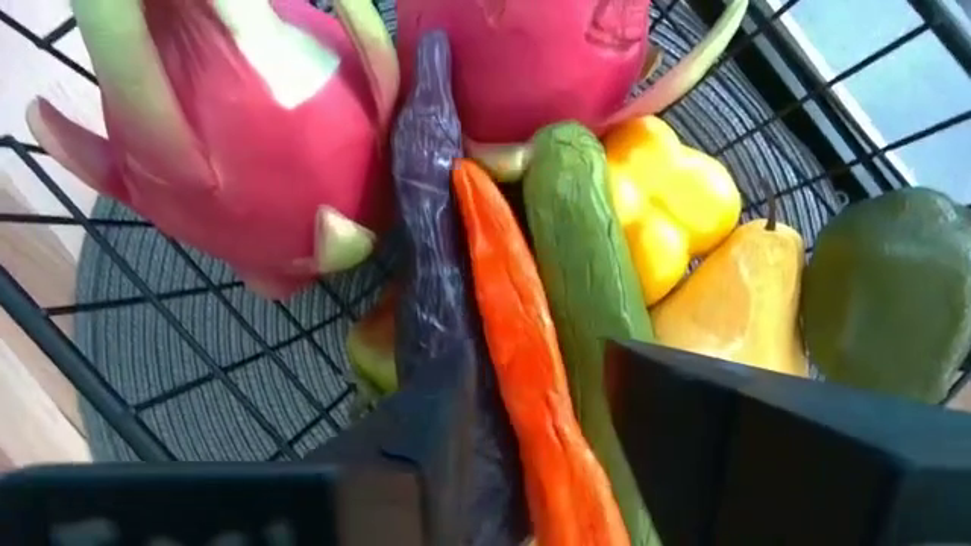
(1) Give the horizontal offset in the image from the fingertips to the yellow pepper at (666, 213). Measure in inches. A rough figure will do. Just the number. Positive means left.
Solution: -2
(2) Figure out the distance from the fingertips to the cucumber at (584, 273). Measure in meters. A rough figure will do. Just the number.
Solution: 0.04
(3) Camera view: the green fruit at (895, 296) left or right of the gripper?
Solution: right
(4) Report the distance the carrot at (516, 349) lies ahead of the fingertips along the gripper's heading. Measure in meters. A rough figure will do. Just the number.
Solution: 0.03
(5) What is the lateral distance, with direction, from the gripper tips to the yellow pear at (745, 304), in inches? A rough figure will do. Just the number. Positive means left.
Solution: -3
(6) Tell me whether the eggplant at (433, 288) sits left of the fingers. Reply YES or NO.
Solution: YES
